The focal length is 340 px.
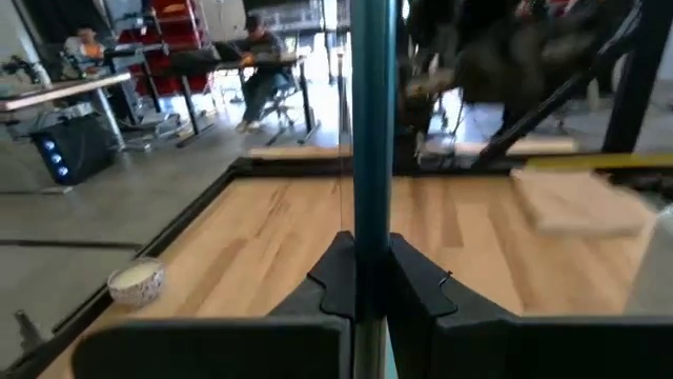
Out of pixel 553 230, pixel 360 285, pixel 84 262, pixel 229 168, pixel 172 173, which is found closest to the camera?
pixel 360 285

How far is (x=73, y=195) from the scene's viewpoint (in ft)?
9.664

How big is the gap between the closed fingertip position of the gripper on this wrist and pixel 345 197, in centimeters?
55.1

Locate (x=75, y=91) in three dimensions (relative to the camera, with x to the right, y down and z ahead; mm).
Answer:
(-2344, -903, 2994)

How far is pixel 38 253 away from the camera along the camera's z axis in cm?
219.6

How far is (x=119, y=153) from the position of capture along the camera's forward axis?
146.71 inches

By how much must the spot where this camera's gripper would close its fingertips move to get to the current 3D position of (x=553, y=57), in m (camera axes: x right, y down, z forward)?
(0.187, -0.143, 0.200)

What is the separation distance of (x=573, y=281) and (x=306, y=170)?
52.9 cm

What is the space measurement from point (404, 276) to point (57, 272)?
2583mm

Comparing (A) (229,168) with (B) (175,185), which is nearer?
(A) (229,168)

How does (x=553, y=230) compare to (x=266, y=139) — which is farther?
(x=266, y=139)

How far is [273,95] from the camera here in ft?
12.308

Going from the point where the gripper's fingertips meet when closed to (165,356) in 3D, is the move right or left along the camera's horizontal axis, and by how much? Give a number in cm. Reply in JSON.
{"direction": "left", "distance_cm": 2.8}

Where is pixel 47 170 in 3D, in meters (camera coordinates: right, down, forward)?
(-2.671, -0.209, 3.090)

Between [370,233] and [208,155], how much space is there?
366.7 cm

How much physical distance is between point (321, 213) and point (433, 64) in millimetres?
356

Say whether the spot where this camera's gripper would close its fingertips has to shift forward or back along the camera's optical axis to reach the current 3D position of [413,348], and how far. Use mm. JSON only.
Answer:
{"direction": "back", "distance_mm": 46}

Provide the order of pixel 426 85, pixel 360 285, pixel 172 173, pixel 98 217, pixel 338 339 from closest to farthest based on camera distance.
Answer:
pixel 338 339 < pixel 360 285 < pixel 426 85 < pixel 98 217 < pixel 172 173

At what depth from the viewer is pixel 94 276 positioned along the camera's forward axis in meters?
1.918

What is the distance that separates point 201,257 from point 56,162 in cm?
341.4

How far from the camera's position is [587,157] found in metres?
0.651

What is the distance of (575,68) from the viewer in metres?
0.321

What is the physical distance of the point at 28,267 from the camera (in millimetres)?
2050

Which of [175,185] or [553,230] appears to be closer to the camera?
[553,230]

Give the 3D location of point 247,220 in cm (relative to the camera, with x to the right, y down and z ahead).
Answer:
(-16.8, 5.1, 62.5)

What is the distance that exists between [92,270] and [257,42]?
8.542 ft

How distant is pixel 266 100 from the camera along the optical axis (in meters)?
3.706
